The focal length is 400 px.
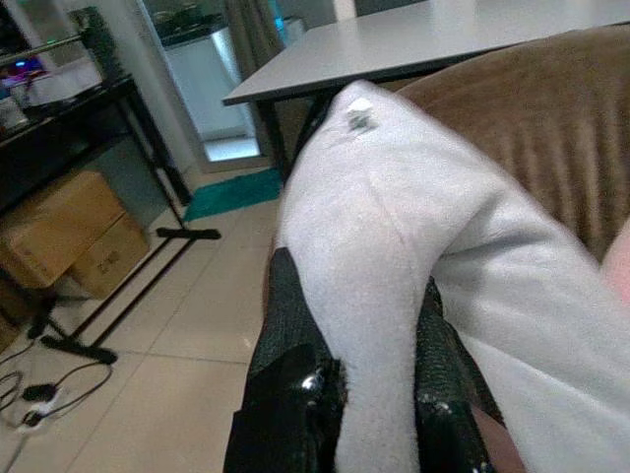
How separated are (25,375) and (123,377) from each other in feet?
1.259

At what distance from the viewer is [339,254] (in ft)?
0.213

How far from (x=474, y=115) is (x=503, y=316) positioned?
0.467 m

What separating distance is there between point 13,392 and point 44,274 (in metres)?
0.367

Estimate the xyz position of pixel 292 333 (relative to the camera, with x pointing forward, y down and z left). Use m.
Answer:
(0.062, 0.016, 0.004)

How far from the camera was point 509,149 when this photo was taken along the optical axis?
0.494 m

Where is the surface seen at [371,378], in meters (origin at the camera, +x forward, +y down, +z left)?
(0.057, 0.021, -0.008)

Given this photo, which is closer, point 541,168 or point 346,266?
point 346,266

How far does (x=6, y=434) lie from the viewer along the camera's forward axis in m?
1.111

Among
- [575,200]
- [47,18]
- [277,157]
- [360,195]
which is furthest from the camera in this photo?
[47,18]

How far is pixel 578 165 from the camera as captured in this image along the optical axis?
48.2cm

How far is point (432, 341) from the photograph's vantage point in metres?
0.061

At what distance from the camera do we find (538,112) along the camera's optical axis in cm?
49.0

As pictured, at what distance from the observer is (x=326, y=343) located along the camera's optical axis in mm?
61

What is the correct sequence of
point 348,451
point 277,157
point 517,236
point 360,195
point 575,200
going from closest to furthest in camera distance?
point 348,451 → point 360,195 → point 517,236 → point 575,200 → point 277,157

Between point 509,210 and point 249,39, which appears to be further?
point 249,39

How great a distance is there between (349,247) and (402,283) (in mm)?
10

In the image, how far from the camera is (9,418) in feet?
3.765

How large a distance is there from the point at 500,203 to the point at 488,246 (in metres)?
0.011

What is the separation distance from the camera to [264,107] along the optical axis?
0.812 metres

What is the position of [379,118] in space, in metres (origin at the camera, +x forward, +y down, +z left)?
(0.134, -0.039, -0.021)

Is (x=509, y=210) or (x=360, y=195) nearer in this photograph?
(x=360, y=195)
